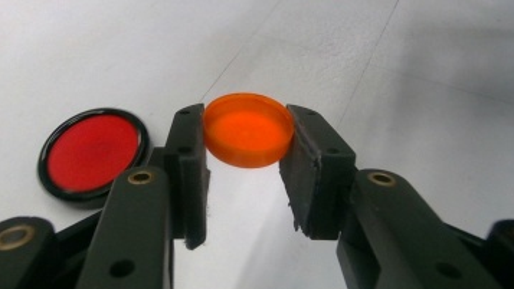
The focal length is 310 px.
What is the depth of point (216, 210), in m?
0.17
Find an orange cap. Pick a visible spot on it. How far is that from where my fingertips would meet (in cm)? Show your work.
Where the fingertips would meet: pixel (237, 147), depth ≈ 10.8 cm
Orange cap: pixel (246, 118), depth ≈ 8.6 cm
Forward = object depth - fingertip depth = 8.6 - 10.8 = -2.2 cm
Right of the fingertips ≈ 0.2 cm
Down from the fingertips ≈ -0.7 cm
Total distance = √(forward² + right² + down²) = √((-2.2)² + 0.2² + (-0.7)²) = 2.3 cm
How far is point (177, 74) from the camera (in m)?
0.24
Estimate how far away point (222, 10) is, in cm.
28.0
